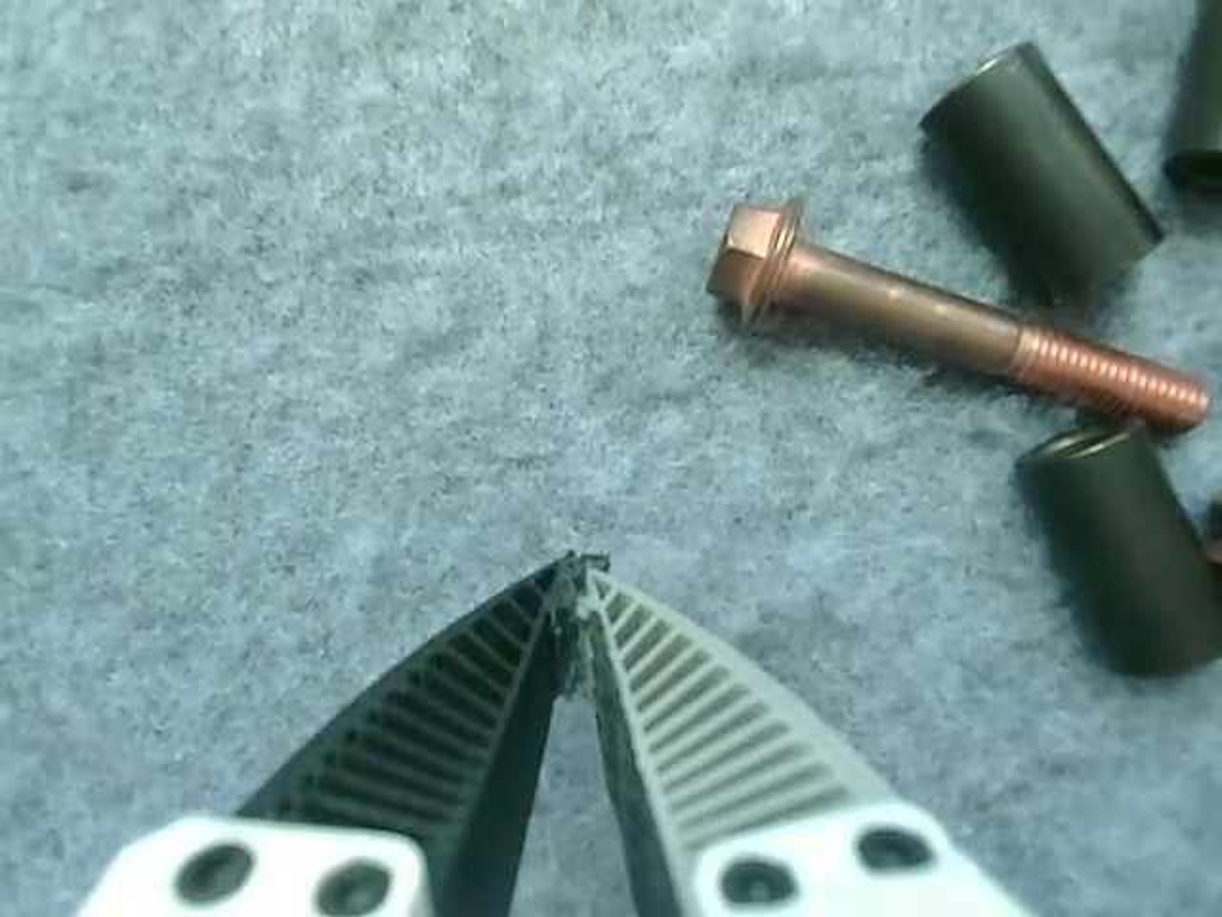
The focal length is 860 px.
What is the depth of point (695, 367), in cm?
14.2
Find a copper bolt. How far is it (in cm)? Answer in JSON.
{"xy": [936, 316], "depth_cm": 13.1}
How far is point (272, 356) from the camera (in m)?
0.15
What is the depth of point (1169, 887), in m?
0.14
